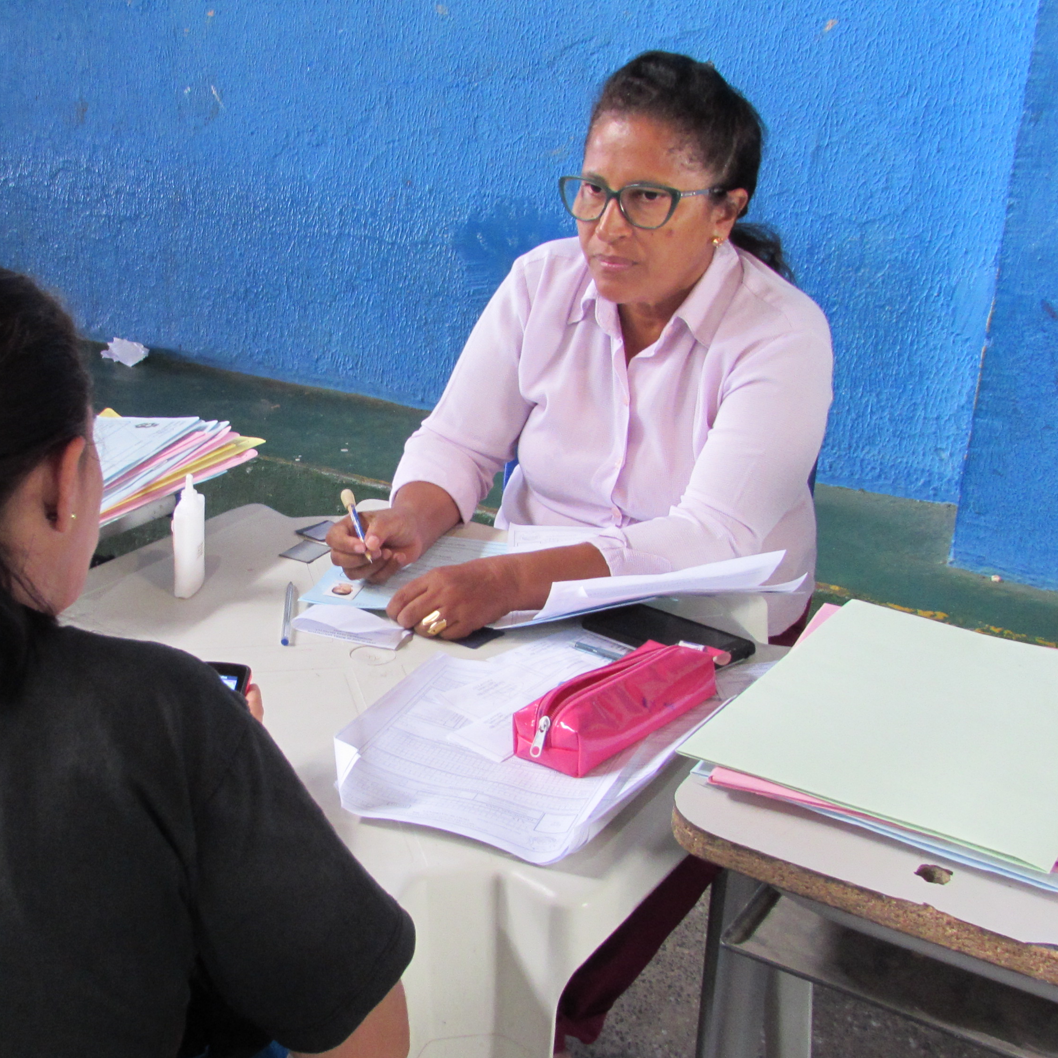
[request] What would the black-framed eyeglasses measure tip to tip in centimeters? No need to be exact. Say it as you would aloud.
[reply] sixteen centimetres
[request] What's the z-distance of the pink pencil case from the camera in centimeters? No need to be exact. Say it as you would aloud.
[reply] one hundred twenty-nine centimetres
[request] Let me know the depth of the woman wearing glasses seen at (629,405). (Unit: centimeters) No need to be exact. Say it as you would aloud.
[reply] one hundred eighty-four centimetres
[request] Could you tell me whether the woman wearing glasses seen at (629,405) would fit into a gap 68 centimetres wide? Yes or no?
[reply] yes
